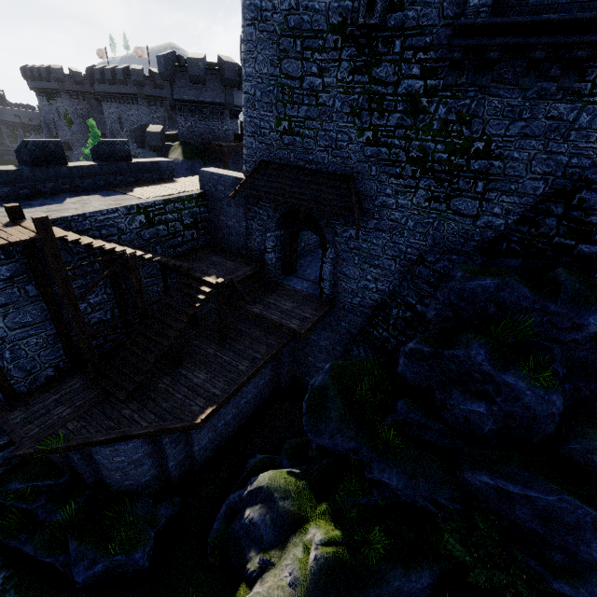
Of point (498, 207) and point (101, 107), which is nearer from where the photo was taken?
point (498, 207)

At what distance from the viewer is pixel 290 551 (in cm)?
908

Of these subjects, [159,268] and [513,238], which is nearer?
[513,238]

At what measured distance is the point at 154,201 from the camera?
13047 millimetres

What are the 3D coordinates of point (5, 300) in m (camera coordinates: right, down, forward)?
(-9.54, 0.08, 9.70)

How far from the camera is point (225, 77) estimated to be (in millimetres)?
26219

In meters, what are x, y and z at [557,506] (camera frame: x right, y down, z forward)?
(5.88, 4.72, 6.78)

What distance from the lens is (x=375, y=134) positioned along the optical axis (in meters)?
10.4

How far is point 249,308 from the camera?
12.9m

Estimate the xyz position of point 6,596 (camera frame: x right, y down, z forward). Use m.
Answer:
(-8.91, 9.11, 9.12)

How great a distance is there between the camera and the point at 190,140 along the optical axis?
2966cm

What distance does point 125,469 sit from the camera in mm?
10641

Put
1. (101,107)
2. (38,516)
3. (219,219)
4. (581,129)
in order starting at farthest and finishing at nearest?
(101,107) > (219,219) > (38,516) > (581,129)

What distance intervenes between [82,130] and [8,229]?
58.5 metres

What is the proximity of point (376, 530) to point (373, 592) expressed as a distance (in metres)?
1.50

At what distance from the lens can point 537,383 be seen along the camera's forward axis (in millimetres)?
6949

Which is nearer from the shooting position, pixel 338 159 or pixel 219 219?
pixel 338 159

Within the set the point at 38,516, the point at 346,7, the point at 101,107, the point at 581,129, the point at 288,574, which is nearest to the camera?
the point at 581,129

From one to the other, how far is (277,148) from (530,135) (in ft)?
28.2

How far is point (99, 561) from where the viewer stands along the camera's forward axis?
9359 millimetres

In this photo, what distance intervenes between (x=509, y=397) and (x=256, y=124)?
13097 mm

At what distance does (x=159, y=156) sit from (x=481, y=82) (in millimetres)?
30305

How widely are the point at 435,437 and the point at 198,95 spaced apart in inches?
1266
